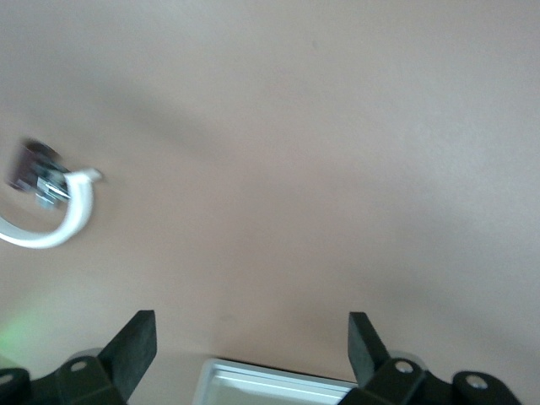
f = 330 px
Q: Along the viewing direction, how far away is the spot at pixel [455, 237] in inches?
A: 16.5 inches.
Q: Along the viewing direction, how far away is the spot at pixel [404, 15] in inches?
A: 13.1 inches.
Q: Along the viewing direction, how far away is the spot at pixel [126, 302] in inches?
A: 18.9 inches.
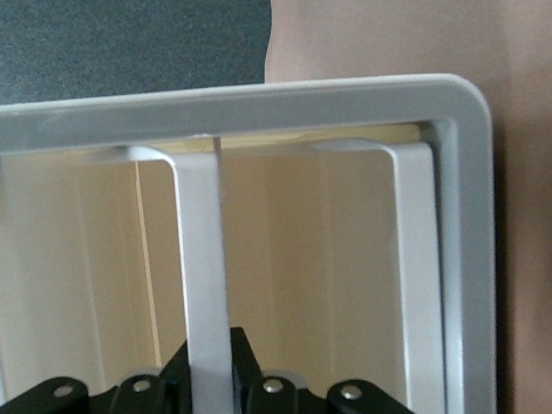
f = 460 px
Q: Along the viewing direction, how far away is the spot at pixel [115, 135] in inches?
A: 4.5 inches.
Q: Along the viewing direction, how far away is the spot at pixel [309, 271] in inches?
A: 9.2 inches.
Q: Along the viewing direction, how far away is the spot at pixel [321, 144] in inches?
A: 5.6 inches.
